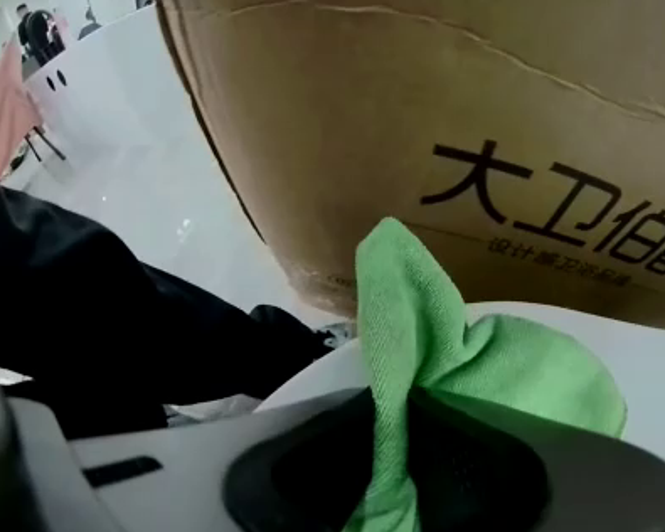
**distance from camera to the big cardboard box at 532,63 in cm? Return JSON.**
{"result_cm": 9}

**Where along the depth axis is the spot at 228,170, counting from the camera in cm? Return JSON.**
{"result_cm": 28}

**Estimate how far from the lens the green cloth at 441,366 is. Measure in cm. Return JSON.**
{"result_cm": 10}

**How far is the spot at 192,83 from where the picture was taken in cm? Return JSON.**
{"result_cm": 19}

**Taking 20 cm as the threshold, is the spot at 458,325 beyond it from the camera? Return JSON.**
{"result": false}

